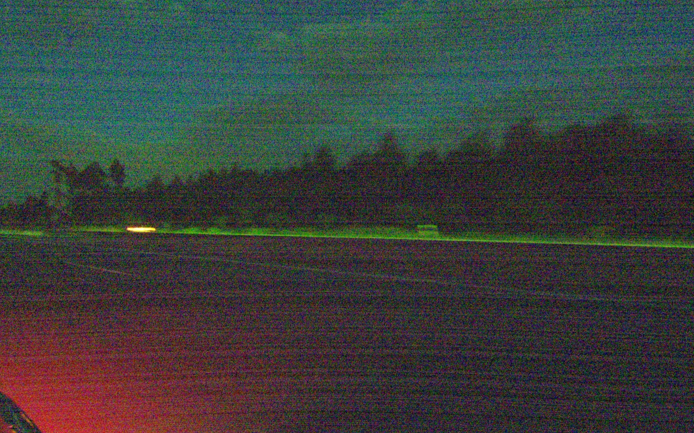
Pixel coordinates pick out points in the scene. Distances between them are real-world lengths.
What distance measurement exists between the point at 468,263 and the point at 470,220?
39.3 m

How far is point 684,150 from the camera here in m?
41.7

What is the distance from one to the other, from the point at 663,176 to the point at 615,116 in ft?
52.3

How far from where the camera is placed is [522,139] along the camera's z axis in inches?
2031

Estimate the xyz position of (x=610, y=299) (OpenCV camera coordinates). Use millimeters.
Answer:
(4477, 1379, 7007)

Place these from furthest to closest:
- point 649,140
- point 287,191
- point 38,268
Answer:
point 287,191 → point 649,140 → point 38,268

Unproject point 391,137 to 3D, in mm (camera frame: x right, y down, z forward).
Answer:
(7380, -12764, 66515)

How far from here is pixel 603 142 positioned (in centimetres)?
4535

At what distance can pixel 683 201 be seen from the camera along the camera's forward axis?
40536mm

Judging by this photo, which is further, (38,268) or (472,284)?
(38,268)

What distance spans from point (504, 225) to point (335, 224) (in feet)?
65.8

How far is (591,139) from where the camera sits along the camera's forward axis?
178ft

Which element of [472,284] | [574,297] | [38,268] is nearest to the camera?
[574,297]

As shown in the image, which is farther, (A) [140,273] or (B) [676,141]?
(B) [676,141]

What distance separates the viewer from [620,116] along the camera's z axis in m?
43.1

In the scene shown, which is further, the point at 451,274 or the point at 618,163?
the point at 618,163

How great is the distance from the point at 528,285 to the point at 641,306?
2.29 m

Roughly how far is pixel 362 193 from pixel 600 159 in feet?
121

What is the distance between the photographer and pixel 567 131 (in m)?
55.3

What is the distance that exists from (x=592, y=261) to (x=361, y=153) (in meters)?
61.0

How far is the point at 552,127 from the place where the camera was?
157 ft

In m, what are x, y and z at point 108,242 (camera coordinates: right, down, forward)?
(-14.90, 1.57, 24.31)

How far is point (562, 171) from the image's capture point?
46.9 m
